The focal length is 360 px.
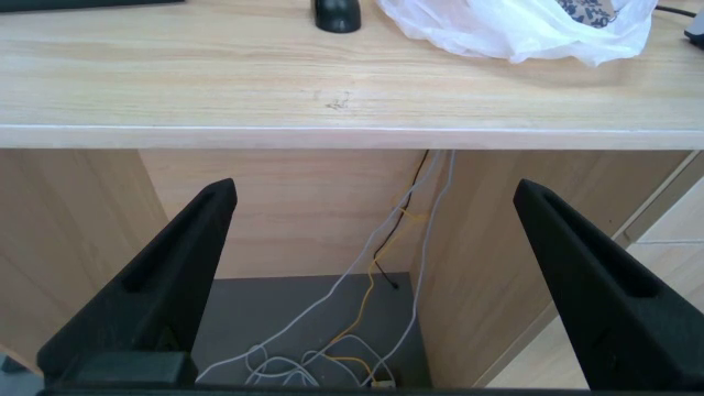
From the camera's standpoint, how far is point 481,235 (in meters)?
0.73

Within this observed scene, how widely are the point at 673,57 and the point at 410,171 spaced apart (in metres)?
0.58

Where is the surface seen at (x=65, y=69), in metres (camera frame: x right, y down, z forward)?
(-0.234, -0.115, 0.298)

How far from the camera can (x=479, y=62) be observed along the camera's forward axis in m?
0.35

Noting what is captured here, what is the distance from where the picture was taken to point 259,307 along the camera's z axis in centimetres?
114.7

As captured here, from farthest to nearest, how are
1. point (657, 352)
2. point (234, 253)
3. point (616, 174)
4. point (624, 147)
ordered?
1. point (234, 253)
2. point (616, 174)
3. point (624, 147)
4. point (657, 352)

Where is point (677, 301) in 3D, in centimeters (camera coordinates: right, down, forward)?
(7.4, 2.1, 7.9)

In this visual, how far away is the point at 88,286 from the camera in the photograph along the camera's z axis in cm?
66.3

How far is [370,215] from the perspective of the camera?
3.377 ft

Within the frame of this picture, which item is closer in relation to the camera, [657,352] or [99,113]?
[657,352]

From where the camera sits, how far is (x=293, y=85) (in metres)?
0.30

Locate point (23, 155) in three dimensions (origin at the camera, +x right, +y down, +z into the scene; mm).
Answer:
(-464, -75, 515)

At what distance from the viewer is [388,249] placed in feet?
3.77

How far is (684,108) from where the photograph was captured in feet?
1.02

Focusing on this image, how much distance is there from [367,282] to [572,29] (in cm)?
100.8

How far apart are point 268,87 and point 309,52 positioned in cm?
7.6

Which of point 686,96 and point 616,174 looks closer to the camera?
point 686,96

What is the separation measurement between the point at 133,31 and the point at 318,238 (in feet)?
2.60

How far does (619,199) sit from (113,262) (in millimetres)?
867

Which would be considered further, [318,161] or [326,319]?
[326,319]

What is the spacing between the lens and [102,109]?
0.26m

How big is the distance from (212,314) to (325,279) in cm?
36.7

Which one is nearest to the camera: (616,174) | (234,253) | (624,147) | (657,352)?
(657,352)
